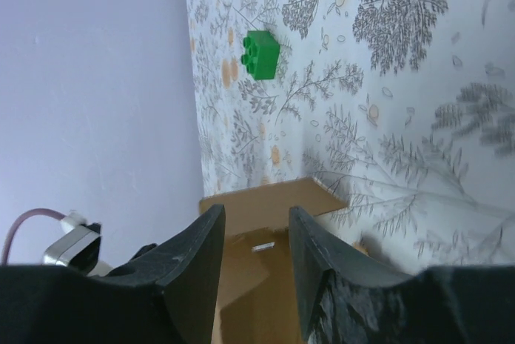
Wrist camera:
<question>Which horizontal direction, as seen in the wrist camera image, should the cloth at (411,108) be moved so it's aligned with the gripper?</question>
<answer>left</answer>
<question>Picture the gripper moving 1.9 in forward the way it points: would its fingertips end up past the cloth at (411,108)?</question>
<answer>yes</answer>
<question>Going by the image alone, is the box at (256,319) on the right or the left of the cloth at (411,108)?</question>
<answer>left</answer>
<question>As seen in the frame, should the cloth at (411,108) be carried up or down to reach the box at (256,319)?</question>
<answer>down</answer>
